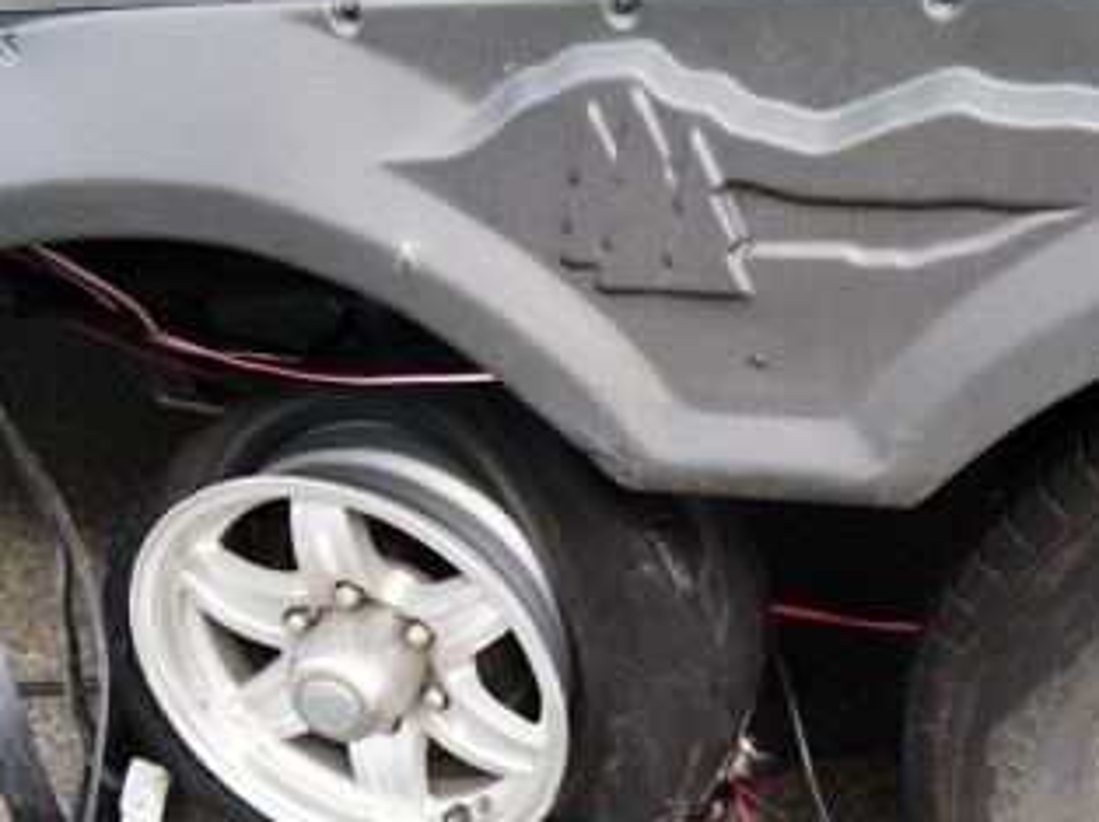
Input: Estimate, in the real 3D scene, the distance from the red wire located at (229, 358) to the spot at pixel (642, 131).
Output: About 0.48m.
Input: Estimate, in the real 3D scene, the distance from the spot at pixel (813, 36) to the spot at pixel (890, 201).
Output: About 0.11m.
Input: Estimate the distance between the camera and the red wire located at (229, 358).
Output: About 1.60m.
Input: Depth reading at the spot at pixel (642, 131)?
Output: About 1.27m.
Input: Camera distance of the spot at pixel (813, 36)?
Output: About 1.24m.
